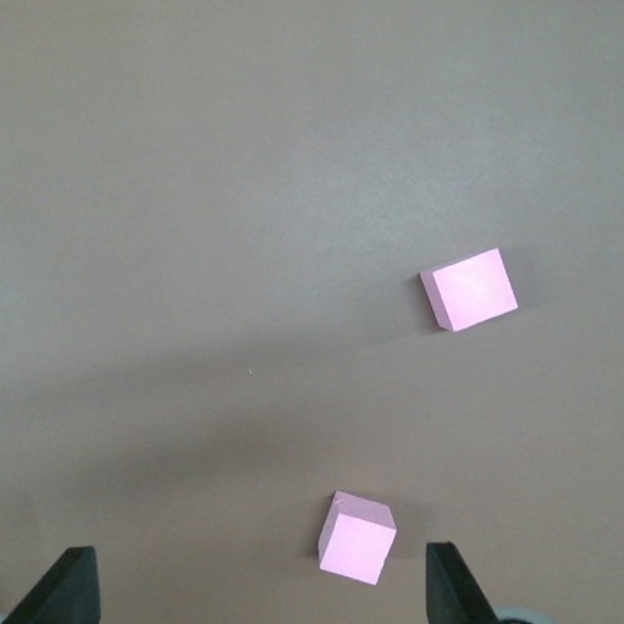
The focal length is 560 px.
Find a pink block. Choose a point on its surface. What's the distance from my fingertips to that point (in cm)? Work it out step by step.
Where the fingertips would meet: at (263, 551), depth ≈ 16.4 cm
Pink block: at (359, 532), depth ≈ 54.0 cm
Ahead = object depth - fingertip depth = 54.0 - 16.4 = 37.6 cm
Right of the fingertips ≈ 6.8 cm
Down from the fingertips ≈ 11.9 cm
Straight-line distance = √(ahead² + right² + down²) = √(37.6² + 6.8² + 11.9²) = 40.0 cm
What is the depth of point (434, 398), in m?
0.58
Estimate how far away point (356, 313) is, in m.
0.57
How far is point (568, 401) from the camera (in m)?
0.58
